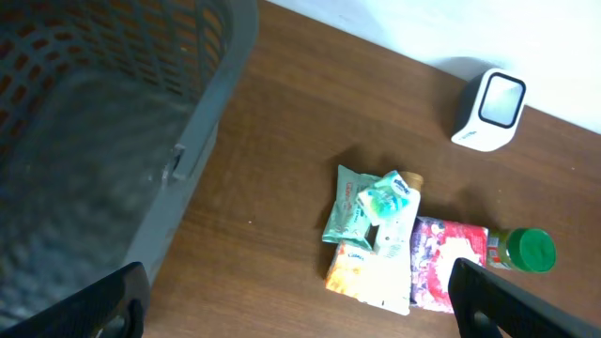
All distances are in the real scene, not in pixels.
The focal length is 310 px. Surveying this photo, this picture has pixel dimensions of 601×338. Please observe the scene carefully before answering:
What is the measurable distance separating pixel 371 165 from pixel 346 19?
273 millimetres

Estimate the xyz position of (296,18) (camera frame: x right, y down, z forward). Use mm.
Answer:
(-9, -280, 563)

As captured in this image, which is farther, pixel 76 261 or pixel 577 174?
pixel 577 174

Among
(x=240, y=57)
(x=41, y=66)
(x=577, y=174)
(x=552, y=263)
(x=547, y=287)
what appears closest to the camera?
(x=240, y=57)

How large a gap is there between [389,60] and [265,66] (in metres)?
0.239

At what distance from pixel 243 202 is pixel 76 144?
0.244 meters

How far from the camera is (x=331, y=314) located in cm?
46.4

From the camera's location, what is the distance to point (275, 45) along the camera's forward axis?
1.779 ft

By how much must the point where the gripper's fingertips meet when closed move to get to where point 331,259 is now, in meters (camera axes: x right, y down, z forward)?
(0.048, 0.108, 0.386)

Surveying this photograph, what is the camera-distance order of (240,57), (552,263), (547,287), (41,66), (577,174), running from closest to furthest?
1. (240,57)
2. (41,66)
3. (552,263)
4. (547,287)
5. (577,174)

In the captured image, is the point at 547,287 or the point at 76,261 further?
the point at 547,287

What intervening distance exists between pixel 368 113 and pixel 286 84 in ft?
0.508

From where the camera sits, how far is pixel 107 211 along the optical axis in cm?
40.7

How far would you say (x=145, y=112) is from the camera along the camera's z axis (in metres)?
0.444

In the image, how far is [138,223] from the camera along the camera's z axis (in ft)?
1.346

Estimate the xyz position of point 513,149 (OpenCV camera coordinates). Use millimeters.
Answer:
(418, -39, 596)

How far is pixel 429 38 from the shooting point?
0.540 metres

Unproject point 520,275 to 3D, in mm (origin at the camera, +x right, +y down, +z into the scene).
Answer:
(393, 190, 540)

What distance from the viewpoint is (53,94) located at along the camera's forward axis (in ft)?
1.368

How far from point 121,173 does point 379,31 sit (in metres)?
0.492

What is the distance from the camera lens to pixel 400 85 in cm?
57.6

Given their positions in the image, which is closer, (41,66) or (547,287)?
(41,66)

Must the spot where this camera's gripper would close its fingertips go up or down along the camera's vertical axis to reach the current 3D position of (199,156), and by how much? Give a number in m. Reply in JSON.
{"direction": "up", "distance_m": 0.042}

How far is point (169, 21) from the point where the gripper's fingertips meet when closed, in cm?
31.0

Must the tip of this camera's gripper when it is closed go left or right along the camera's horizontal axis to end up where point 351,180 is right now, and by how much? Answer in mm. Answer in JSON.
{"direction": "right", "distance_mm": 81}

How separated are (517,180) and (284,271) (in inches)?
18.87

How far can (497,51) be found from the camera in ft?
1.711
